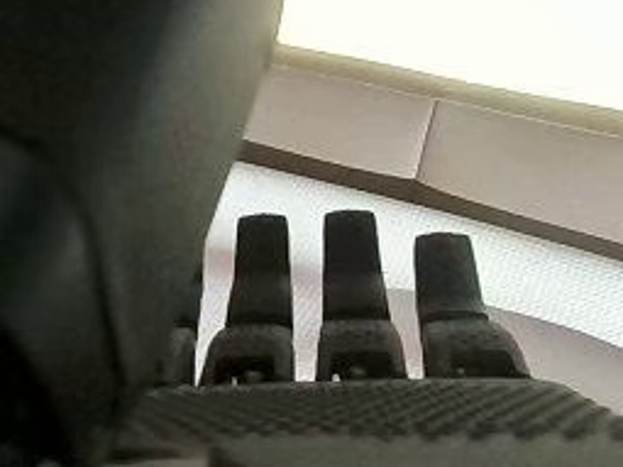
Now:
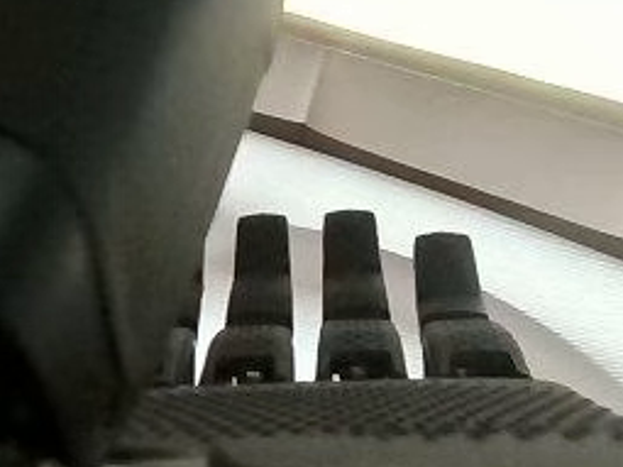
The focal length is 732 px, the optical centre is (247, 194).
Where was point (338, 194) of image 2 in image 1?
hidden
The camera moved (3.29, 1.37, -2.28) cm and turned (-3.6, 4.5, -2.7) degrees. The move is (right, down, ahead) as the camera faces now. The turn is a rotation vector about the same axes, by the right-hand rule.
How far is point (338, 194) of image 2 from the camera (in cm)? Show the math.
Match in image 1: hidden, so can't triangulate
Depth by eye ~ 43.8 cm
